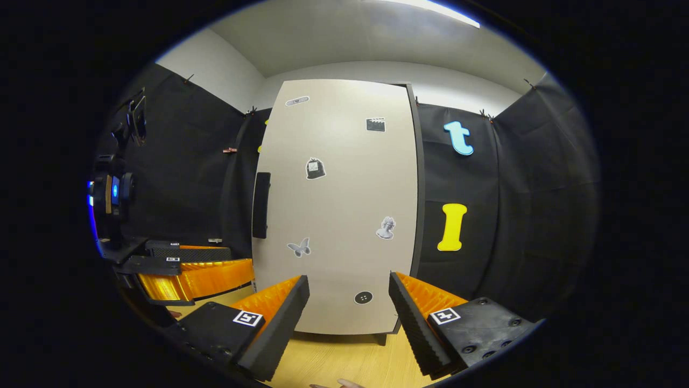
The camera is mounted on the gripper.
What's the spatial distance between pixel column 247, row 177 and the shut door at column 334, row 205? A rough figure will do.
Roughly 93 centimeters.
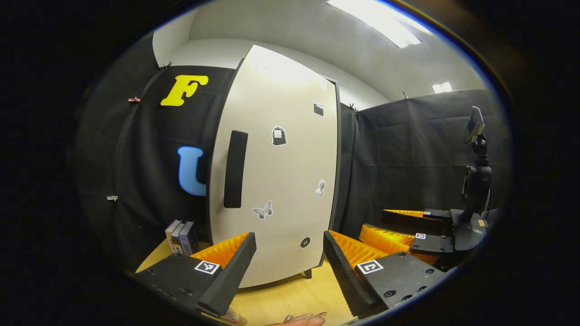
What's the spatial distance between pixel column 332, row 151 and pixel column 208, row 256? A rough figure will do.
Roughly 43 centimeters.
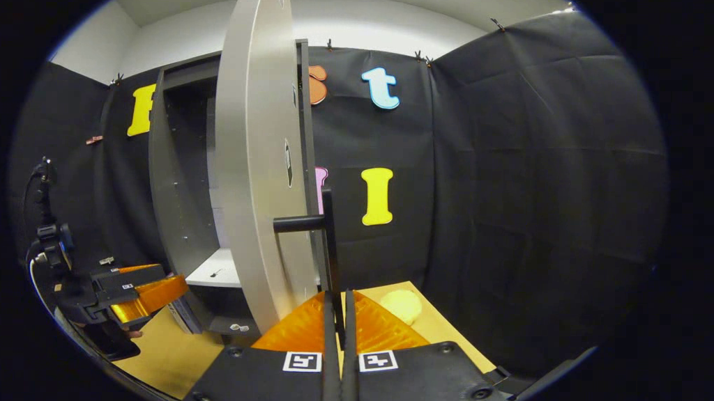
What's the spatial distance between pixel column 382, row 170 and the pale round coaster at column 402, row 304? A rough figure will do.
Roughly 69 centimeters.
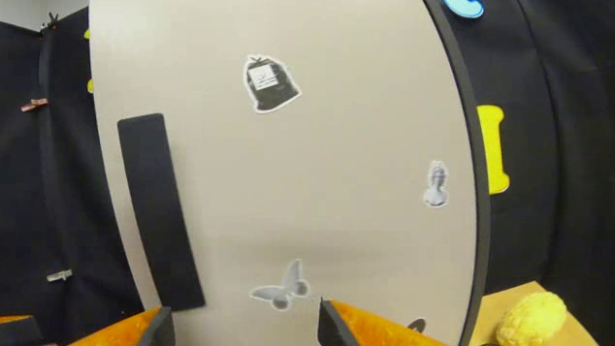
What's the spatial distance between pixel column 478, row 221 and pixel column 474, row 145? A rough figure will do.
Roughly 9 centimeters.
